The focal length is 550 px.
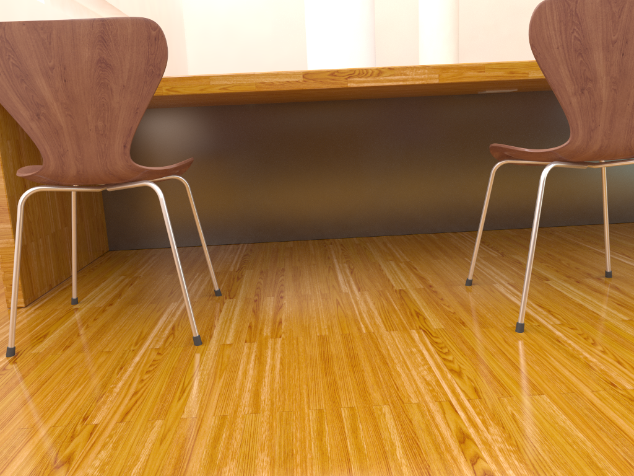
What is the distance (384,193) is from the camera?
2.25 m

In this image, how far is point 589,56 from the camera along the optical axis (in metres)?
1.10

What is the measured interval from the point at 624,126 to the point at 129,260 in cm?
166

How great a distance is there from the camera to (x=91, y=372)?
1.10m

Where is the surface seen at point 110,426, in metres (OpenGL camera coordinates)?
(-0.34, -0.31, -0.89)

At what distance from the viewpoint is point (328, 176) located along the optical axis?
223 centimetres

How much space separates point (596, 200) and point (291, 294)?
1488mm

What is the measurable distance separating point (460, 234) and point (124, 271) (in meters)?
1.31

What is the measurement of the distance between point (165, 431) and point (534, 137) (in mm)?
1910

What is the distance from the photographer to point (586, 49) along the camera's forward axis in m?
1.10

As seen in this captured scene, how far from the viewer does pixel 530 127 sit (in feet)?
7.31

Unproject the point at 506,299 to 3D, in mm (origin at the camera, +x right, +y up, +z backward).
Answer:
(490, -160, -1422)

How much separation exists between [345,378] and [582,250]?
1.25 m

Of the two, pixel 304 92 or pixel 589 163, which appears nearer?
pixel 589 163

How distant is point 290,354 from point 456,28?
5553mm

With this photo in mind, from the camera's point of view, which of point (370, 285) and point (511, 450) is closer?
point (511, 450)

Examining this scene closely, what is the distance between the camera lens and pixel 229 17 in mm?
7317

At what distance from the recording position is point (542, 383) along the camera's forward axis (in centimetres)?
97

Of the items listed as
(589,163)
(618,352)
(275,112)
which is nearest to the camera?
(618,352)

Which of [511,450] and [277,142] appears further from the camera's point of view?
[277,142]

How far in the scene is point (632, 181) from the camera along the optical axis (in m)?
2.29

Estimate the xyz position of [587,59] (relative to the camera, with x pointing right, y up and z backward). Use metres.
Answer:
(0.54, 0.36, -1.11)

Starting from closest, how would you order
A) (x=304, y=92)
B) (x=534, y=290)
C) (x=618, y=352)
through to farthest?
(x=618, y=352) → (x=534, y=290) → (x=304, y=92)
